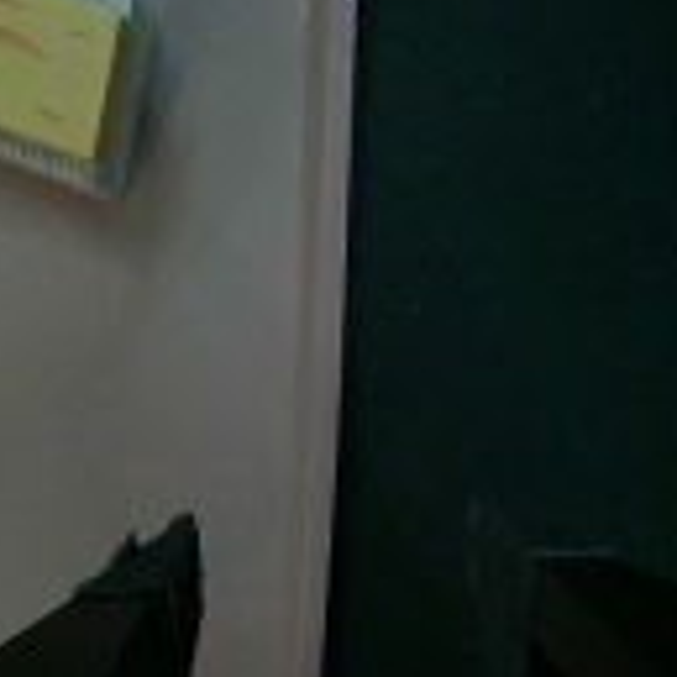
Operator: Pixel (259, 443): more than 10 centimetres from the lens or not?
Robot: Yes.
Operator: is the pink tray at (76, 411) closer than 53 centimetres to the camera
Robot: Yes.
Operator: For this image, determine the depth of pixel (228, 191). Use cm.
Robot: ~23.4 centimetres.
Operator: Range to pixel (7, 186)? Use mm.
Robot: ~236 millimetres.
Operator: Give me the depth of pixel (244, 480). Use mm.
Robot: ~230 millimetres.
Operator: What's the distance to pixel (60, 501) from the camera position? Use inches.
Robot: ~9.1 inches.
